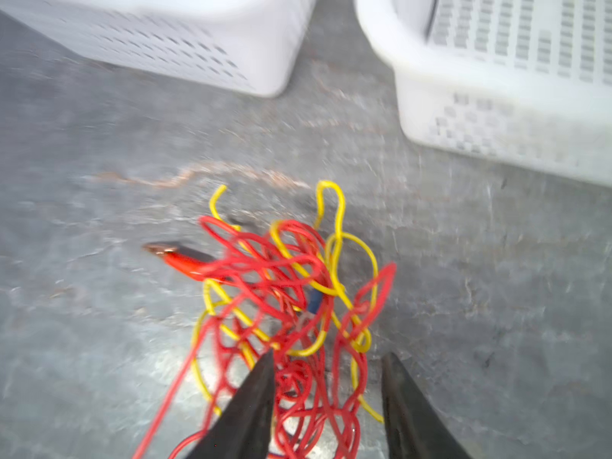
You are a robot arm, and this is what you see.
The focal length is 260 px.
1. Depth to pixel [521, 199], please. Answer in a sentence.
It's roughly 168 mm from the lens.
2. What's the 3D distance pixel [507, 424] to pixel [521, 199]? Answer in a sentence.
They're about 133 mm apart.
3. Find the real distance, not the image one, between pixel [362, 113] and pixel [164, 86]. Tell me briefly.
approx 174 mm
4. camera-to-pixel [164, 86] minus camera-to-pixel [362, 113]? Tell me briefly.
by 34 mm
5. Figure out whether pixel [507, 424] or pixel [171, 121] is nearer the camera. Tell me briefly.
pixel [507, 424]
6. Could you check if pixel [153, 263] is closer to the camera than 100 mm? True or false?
false
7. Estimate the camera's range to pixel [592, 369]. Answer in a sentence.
The depth is 143 mm.
